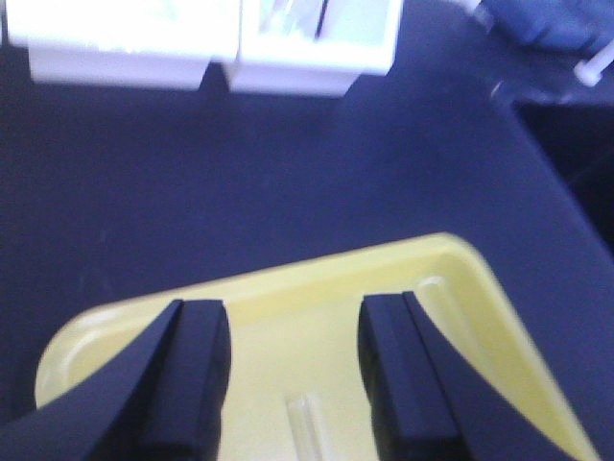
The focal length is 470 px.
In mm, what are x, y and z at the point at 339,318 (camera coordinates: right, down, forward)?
(31, 81, 353)

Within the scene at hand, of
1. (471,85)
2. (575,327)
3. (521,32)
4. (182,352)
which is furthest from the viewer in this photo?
(521,32)

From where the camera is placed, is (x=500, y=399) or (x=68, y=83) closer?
(x=500, y=399)

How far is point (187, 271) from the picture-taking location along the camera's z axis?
1.077 feet

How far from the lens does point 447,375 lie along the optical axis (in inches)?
3.21

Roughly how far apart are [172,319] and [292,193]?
0.995 feet

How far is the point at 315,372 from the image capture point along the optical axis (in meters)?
0.325

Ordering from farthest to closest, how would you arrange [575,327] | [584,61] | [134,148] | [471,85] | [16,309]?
[584,61] → [471,85] → [575,327] → [134,148] → [16,309]

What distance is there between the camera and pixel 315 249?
381mm

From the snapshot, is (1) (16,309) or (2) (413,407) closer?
(2) (413,407)

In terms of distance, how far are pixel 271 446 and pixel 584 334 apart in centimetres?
32.9

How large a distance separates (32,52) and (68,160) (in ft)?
0.272

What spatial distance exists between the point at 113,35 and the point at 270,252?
0.628 feet

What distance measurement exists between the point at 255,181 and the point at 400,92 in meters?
0.247

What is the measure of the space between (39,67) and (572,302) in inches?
20.28

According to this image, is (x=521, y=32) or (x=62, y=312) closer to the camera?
(x=62, y=312)

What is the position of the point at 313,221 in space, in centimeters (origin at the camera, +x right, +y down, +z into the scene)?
(1.3, 0.9, 39.7)

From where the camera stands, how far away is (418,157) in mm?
501

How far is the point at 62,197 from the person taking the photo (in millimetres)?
325

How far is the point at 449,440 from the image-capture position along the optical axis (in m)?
0.070

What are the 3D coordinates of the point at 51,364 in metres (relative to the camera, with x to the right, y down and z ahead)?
(-0.125, 0.078, 0.242)

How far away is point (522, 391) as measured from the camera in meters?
0.365

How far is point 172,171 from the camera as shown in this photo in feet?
1.216
